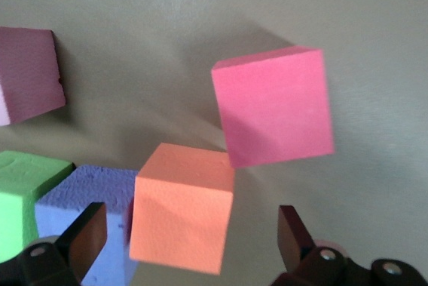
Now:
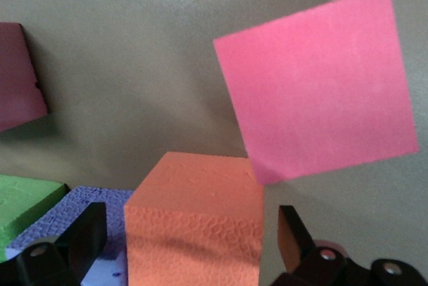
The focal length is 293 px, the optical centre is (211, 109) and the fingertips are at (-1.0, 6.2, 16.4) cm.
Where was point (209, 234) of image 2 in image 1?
[195, 201]
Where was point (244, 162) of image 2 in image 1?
[220, 155]
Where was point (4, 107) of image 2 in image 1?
[32, 98]
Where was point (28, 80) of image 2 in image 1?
[53, 76]
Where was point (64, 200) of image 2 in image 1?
[73, 174]
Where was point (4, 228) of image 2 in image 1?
[32, 191]
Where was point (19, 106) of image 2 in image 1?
[44, 97]
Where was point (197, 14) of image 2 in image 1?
[195, 41]
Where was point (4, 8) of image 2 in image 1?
[39, 17]
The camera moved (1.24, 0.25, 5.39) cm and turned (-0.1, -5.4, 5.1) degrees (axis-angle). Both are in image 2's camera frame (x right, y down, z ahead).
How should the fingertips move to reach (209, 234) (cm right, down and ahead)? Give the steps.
In image 1: (195, 201)
Lens distortion: small
Corrected for the turn = (195, 201) rotated by (0.1, 5.4, -5.1) degrees = (231, 200)
Disparity in y = 200 − 234 = -34 px
Pixels from centre = 200 − 109 = 91 px
Depth = (focal length × move down − pixels from centre × move ahead) / disparity = (293 × 0.25 − 91 × 5.39) / (-34) = (73.25 − 490.49) / (-34) = -417.24 / (-34) = 12.3 cm
Right of the camera = (x − centre x) × depth / focal length = (209 − 211) × 12.3 / 293 = -0.1 cm
Down from the camera = (y − centre y) × depth / focal length = (234 − 109) × 12.3 / 293 = 5.2 cm
From the fingertips = (right, down, depth) − fingertips = (-0.1, 5.2, 12.3) − (-1.0, 6.2, 16.4) = (0.9, -1.0, -4.1) cm
Would the fingertips close on that exact spot? maybe
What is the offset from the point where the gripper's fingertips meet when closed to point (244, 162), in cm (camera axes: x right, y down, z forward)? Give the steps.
In image 1: (220, 155)
Lens distortion: small
Corrected for the turn = (220, 155) rotated by (0.1, 5.4, -5.1) degrees = (252, 153)
Disparity in y = 153 − 162 = -9 px, too small to triangulate
Depth ≈ 17.1 cm
Right of the camera = (x − centre x) × depth / focal length = (244 − 211) × 17.1 / 293 = 1.9 cm
Down from the camera = (y − centre y) × depth / focal length = (162 − 109) × 17.1 / 293 = 3.1 cm
From the fingertips = (right, down, depth) − fingertips = (1.9, 3.1, 17.1) − (-1.0, 6.2, 16.4) = (2.9, -3.1, 0.7) cm
Would the fingertips close on that exact spot? no
